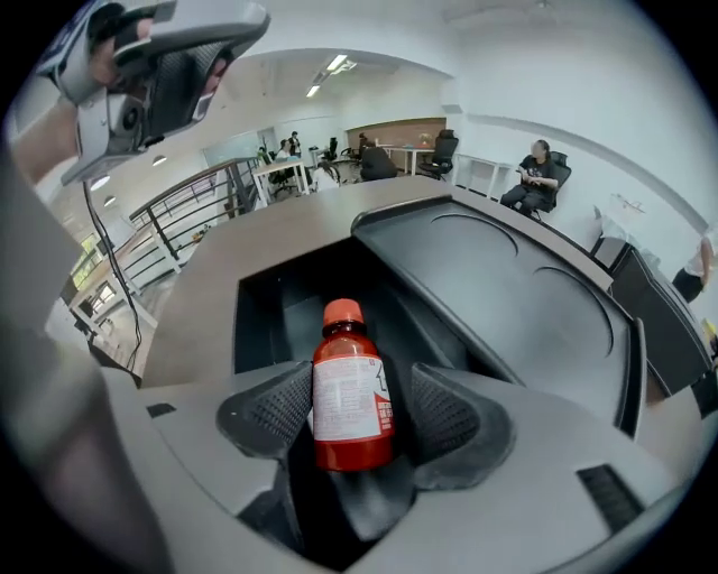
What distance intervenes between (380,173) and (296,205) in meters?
3.066

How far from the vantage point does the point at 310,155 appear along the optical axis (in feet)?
19.958

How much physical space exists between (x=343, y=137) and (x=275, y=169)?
235.25 inches

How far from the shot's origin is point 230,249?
1.002ft

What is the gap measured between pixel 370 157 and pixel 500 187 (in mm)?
2518

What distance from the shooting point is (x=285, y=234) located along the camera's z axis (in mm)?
321

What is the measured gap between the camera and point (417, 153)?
137.86 inches

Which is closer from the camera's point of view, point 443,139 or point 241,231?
point 241,231

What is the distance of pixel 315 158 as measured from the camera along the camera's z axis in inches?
236.93

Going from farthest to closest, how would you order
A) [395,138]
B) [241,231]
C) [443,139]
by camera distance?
[395,138] → [443,139] → [241,231]

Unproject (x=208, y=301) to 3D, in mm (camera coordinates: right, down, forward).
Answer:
(-229, 28, 204)

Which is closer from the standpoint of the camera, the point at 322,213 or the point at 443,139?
the point at 322,213

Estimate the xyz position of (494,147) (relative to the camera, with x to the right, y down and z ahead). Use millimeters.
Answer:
(2422, -2453, 2109)

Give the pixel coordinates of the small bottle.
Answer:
[351, 391]

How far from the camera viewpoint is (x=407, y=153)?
3.991m

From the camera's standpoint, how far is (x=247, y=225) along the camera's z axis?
0.388m

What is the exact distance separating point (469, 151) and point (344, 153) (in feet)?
17.438

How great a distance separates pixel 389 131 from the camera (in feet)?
13.611
